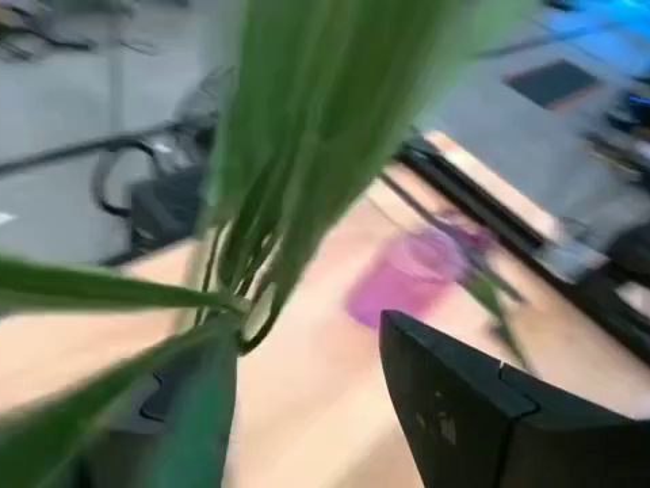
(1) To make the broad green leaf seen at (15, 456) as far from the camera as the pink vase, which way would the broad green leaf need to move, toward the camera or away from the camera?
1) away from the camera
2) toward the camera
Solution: 1
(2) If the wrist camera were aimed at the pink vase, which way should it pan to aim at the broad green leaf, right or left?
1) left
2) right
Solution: 1
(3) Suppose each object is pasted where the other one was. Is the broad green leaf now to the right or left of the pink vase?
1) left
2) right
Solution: 2
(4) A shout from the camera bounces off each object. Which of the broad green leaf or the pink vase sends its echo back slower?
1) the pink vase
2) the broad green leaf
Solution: 1
